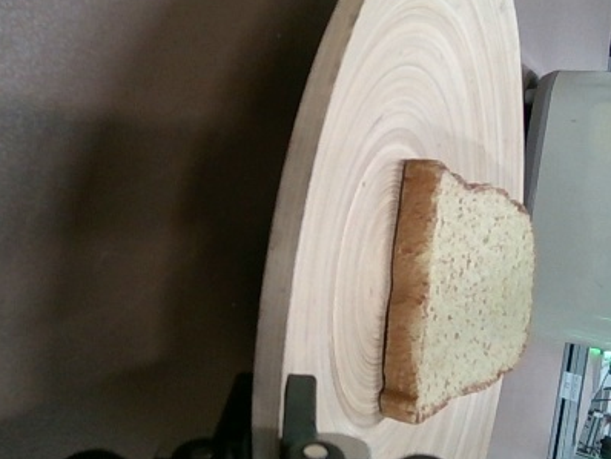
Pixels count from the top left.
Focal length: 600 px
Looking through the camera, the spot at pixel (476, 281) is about 11.3 in away.
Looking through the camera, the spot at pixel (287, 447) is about 4.9 in away.
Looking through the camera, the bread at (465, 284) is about 11.0 in away.
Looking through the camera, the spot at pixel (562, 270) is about 20.0 in away.
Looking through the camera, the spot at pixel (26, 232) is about 5.1 in away.
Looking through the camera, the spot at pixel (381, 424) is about 10.4 in away.
